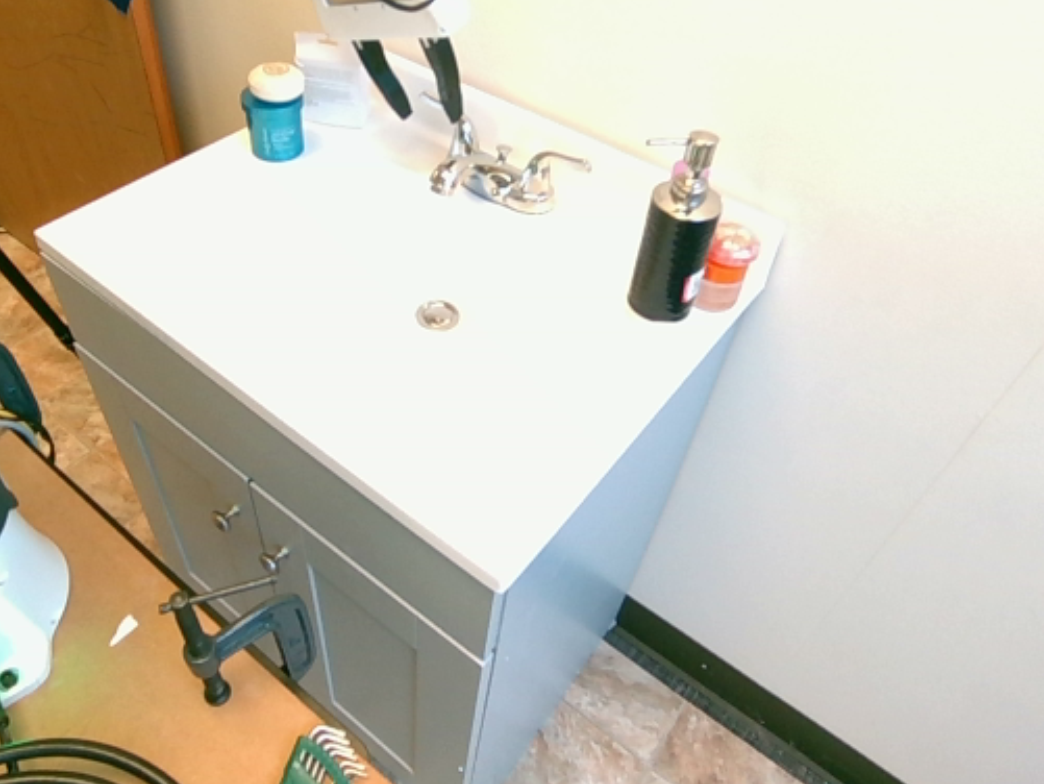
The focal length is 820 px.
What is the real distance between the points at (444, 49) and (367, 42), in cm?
10.4
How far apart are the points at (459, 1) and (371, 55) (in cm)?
15.0
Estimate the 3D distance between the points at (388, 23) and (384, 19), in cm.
0.6
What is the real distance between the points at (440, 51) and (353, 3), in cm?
10.7
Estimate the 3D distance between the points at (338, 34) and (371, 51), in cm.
4.3
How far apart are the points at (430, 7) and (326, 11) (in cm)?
17.2
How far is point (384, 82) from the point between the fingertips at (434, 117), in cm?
6.6
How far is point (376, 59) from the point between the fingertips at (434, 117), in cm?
8.5
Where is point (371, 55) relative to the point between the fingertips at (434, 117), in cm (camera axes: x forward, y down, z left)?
-1.6, -6.1, 6.5
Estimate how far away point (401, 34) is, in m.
0.798
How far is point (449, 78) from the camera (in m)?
0.814
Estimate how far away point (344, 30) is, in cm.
85.7
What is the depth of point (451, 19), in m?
0.746
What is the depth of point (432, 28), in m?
0.759
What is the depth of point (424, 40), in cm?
79.1
